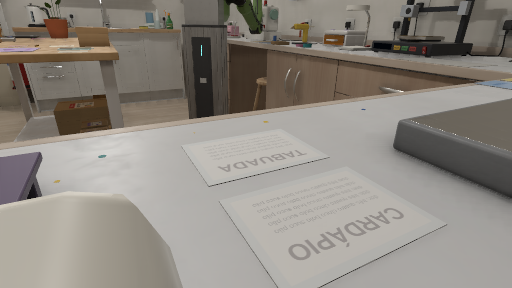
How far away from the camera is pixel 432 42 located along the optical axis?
1.219 meters

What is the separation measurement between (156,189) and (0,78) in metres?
4.367

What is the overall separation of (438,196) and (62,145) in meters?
0.312

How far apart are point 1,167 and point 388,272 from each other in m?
0.209

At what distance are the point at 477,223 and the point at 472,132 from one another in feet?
0.294

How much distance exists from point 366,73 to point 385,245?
3.920 ft

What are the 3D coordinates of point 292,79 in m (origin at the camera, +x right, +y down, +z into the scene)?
(0.223, -0.394, 1.699)

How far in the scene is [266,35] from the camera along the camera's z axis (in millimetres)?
2291

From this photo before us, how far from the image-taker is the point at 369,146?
10.53 inches

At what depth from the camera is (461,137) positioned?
21.0 centimetres

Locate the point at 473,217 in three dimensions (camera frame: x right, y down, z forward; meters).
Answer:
(0.132, 0.044, 0.168)

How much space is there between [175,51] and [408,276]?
390.7 centimetres

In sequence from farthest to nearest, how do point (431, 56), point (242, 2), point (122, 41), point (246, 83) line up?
point (122, 41), point (246, 83), point (242, 2), point (431, 56)

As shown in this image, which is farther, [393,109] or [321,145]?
[393,109]

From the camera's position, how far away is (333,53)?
1330 millimetres

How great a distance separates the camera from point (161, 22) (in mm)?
3970

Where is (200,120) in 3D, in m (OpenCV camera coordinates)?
(-0.066, -0.028, 0.332)

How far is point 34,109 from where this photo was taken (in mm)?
3330

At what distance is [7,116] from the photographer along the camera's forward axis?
3.064 meters

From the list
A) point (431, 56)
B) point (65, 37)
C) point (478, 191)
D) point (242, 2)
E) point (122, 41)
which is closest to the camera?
point (478, 191)

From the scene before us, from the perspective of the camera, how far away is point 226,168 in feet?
0.720

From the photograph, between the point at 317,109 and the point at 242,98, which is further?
the point at 242,98

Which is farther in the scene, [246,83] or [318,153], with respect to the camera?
[246,83]
